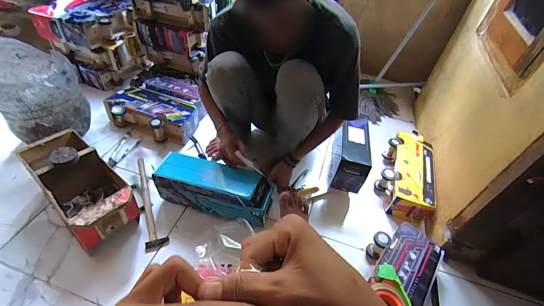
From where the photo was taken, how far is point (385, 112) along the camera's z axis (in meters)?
1.410

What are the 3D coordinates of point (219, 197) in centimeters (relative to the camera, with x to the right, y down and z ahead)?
(-15.5, 13.1, 82.4)

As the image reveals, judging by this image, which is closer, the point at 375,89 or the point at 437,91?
the point at 437,91

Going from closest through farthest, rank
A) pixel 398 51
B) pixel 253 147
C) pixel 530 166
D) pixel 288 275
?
1. pixel 288 275
2. pixel 530 166
3. pixel 253 147
4. pixel 398 51

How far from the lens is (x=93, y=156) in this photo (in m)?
0.802

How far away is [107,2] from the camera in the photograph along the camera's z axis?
4.159 ft

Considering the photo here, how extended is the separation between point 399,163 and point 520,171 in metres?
0.421

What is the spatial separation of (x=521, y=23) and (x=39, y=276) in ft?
4.977

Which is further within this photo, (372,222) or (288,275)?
(372,222)

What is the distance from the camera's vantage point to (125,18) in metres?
1.283

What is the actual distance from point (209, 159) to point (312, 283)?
3.095ft

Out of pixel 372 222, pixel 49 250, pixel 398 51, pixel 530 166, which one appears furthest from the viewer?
pixel 398 51

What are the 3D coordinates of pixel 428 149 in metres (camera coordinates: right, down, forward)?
(0.616, -0.013, 1.102)

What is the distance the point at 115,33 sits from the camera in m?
1.273

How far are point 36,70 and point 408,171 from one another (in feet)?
4.515

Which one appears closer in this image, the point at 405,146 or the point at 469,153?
the point at 469,153

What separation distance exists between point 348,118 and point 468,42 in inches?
26.35

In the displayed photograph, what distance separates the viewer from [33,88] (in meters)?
0.855

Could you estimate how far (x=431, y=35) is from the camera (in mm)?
1474

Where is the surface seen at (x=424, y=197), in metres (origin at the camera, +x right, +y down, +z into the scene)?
(0.509, 0.148, 0.934)

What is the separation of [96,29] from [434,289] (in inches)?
59.84

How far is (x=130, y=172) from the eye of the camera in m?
1.008

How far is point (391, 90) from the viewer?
1584mm
